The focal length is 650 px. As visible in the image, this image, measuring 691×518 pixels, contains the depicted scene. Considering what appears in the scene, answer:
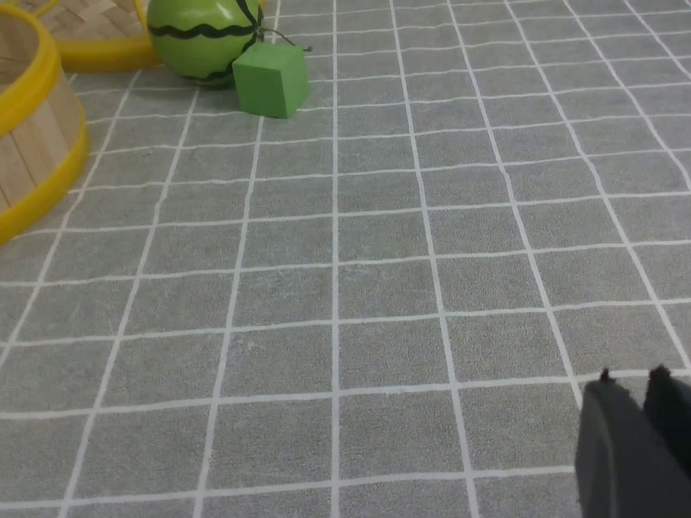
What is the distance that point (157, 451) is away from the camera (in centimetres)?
25.0

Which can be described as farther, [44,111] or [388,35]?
[388,35]

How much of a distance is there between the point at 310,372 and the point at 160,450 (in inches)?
2.55

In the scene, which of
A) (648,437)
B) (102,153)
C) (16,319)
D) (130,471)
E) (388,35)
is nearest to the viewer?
(648,437)

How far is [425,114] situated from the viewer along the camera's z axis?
1.356 ft

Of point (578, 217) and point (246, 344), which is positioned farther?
point (578, 217)

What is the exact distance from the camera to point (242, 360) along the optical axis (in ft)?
0.918

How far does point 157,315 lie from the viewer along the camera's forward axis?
303 millimetres

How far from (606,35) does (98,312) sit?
0.394 meters

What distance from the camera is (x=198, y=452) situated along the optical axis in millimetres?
248

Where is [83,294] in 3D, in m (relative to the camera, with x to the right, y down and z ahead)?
(-0.124, 0.017, 0.318)

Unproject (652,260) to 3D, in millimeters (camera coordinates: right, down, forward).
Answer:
(145, 1, 303)

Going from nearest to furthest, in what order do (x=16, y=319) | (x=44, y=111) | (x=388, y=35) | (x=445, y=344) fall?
(x=445, y=344) < (x=16, y=319) < (x=44, y=111) < (x=388, y=35)

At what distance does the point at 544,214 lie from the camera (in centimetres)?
33.3

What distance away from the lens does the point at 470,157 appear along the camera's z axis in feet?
1.233

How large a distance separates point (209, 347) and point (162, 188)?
12.8 centimetres

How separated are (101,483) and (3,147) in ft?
0.592

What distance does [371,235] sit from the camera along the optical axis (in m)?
0.333

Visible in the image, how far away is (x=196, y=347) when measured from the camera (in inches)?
11.30

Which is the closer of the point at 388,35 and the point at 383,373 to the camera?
the point at 383,373

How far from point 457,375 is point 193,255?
14.8 cm

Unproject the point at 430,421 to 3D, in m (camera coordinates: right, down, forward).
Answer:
(0.033, 0.063, 0.249)

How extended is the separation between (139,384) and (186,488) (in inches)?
2.19
